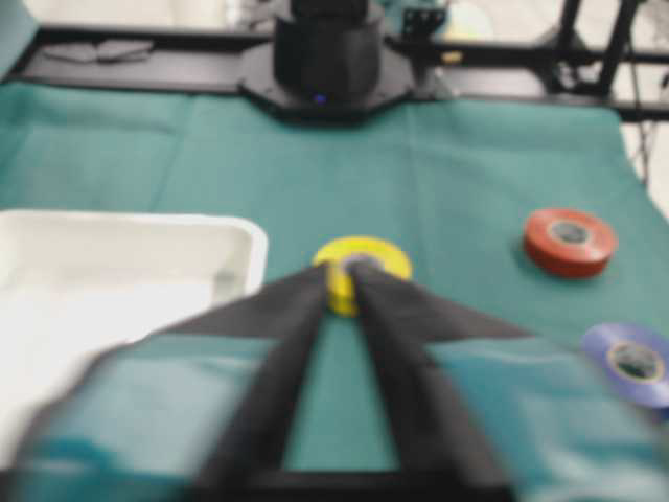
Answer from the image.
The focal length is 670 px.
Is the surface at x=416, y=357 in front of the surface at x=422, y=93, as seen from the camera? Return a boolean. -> true
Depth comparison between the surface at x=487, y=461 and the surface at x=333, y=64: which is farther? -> Seen from the camera, of the surface at x=487, y=461 and the surface at x=333, y=64 the further one is the surface at x=333, y=64.
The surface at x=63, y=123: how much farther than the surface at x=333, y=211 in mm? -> The range offset of the surface at x=63, y=123 beyond the surface at x=333, y=211 is 102mm.
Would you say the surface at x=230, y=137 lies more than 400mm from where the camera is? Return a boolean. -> true
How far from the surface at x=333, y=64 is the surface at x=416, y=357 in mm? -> In the real scene, the surface at x=416, y=357 and the surface at x=333, y=64 are separated by 617mm, point to point.
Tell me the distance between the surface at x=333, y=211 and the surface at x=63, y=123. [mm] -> The estimated distance from the surface at x=63, y=123 to the surface at x=333, y=211 is 315mm.
